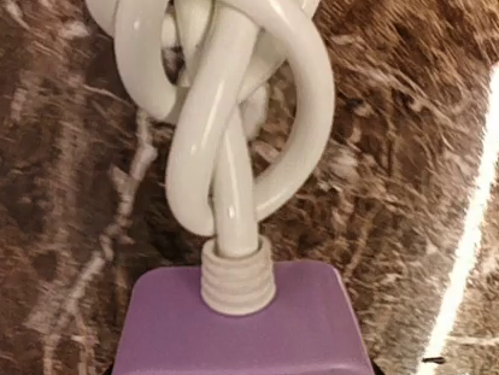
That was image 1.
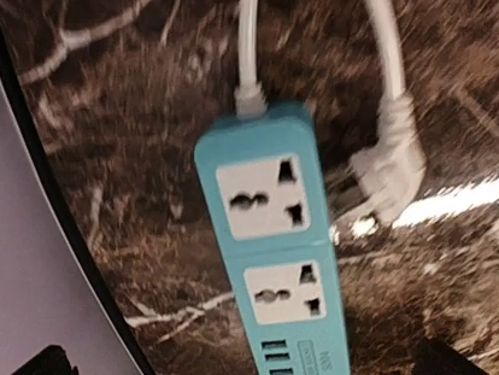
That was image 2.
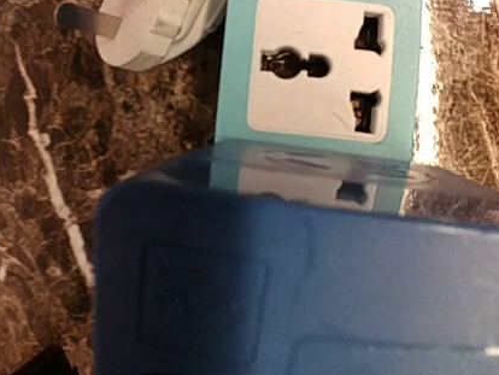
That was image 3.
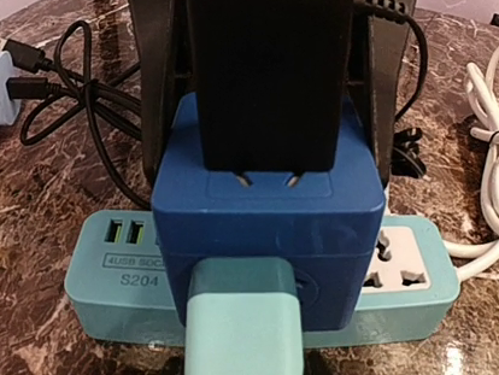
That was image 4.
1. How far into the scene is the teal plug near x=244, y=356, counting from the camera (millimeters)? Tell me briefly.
That's 83 millimeters.
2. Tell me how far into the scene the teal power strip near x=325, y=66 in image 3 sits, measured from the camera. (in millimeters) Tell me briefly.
Depth: 97 millimeters.
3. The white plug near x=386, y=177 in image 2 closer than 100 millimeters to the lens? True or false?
false
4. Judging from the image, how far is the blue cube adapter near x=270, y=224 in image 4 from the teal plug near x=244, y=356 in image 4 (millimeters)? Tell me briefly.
Around 32 millimeters, point to point.
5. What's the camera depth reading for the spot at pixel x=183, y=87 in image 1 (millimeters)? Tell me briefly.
83 millimeters.
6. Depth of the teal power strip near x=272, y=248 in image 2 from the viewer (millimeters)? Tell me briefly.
Approximately 179 millimeters.
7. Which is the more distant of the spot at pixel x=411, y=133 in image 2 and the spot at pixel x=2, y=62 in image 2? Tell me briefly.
The spot at pixel x=2, y=62 in image 2 is the farther one.
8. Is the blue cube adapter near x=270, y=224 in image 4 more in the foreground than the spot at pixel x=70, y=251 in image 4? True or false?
true
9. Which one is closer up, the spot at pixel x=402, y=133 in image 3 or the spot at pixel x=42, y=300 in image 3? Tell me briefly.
Closer: the spot at pixel x=402, y=133 in image 3
